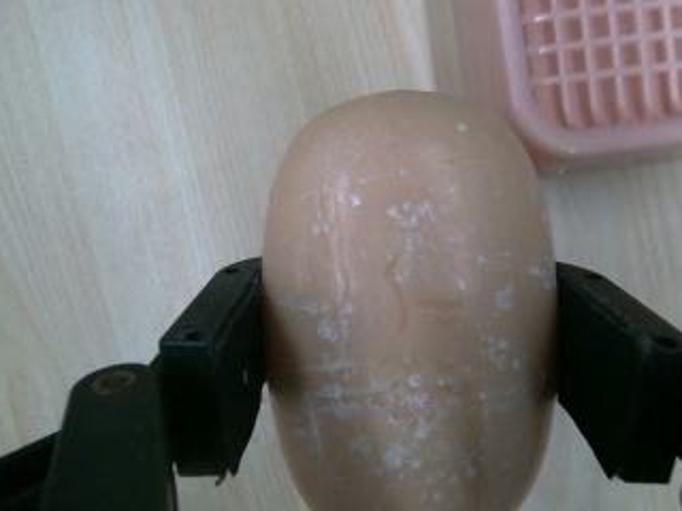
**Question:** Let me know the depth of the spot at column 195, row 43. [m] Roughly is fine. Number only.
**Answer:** 0.16

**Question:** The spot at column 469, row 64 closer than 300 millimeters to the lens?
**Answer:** Yes

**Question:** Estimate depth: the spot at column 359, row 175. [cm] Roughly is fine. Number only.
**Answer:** 7

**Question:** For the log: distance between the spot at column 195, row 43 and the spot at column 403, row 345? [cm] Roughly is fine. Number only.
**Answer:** 14

